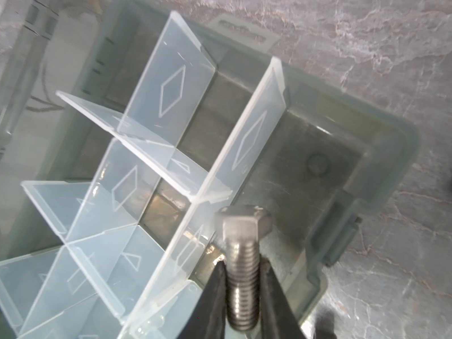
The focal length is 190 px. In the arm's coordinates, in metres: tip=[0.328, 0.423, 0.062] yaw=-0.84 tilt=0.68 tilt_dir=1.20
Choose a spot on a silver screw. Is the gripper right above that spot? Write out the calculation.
Silver screw: pixel (243, 226)
Going straight down, the gripper lands at: (240, 271)
Offset right in the image ≈ 0.008 m
Offset up in the image ≈ 0.024 m
Image right, in the arm's axes = (cos(yaw), sin(yaw)) = (cos(-0.84), sin(-0.84)) = (0.667, -0.745)
Image up, in the arm's axes = (-sin(yaw), cos(yaw)) = (0.745, 0.667)
Move = offset right · image right + offset up · image up = 0.008 · (0.667, -0.745) + 0.024 · (0.745, 0.667) = (0.023, 0.010) m
Goal = tip + move = (0.328, 0.423) + (0.023, 0.010) = (0.351, 0.433) m
Length of the move = √(0.023² + 0.010²) = 0.025 m
Lined up (within 0.02 m)? 0.025 ≥ 0.02, so no
